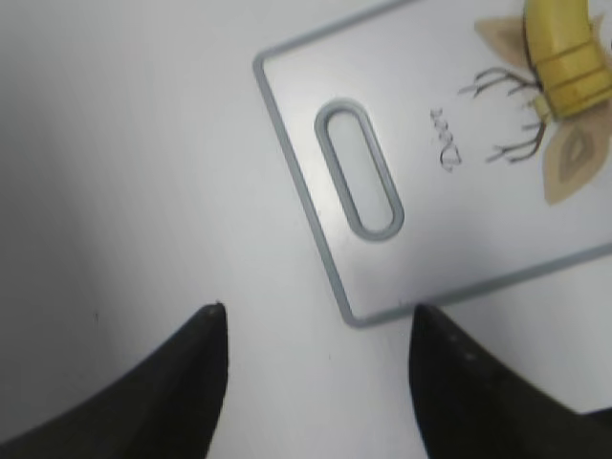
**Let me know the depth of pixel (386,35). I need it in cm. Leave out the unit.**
34.0

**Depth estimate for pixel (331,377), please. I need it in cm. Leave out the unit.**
34.7

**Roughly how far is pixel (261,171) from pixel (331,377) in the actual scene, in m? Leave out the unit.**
0.161

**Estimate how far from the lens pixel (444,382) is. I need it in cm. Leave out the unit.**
9.3

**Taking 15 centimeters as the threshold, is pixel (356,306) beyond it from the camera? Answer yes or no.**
yes

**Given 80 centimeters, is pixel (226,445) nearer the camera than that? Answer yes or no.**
yes

